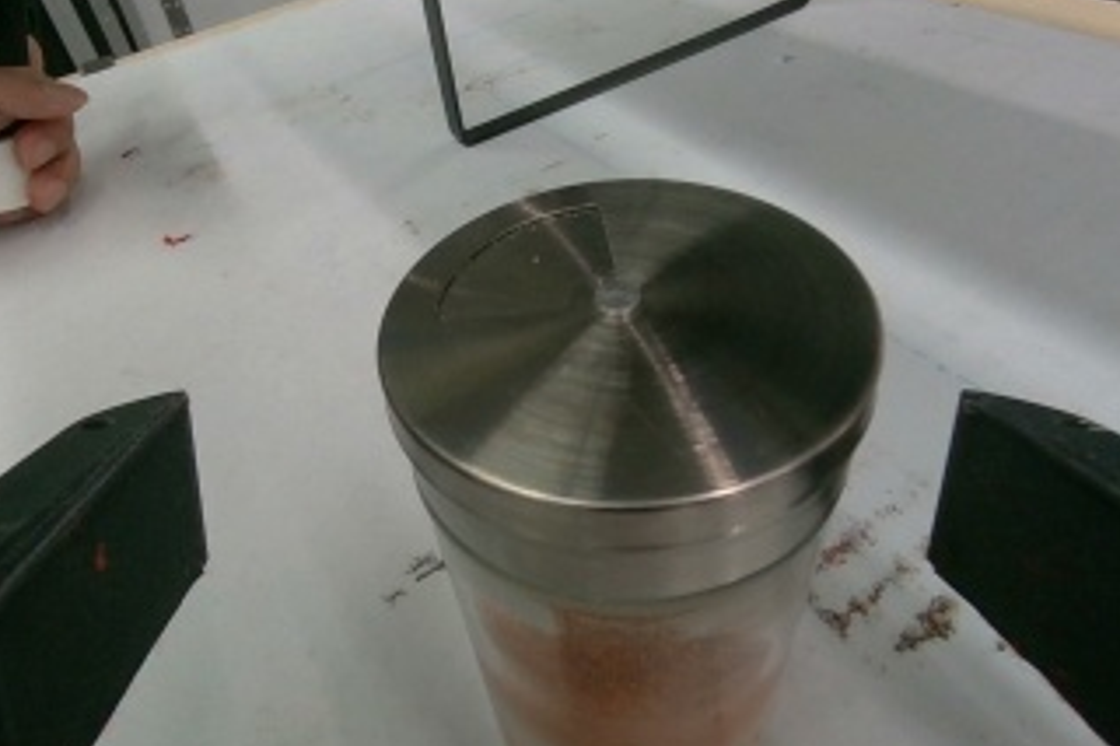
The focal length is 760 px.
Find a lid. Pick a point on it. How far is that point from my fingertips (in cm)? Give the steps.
Where the fingertips would meet: at (552, 418), depth ≈ 11.2 cm
Lid: at (631, 330), depth ≈ 7.3 cm
Ahead = object depth - fingertip depth = 7.3 - 11.2 = -3.9 cm
Right of the fingertips ≈ 0.4 cm
Down from the fingertips ≈ -1.1 cm
Straight-line distance = √(ahead² + right² + down²) = √((-3.9)² + 0.4² + (-1.1)²) = 4.1 cm
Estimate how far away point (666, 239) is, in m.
0.083
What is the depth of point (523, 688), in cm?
9.3
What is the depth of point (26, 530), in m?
0.065
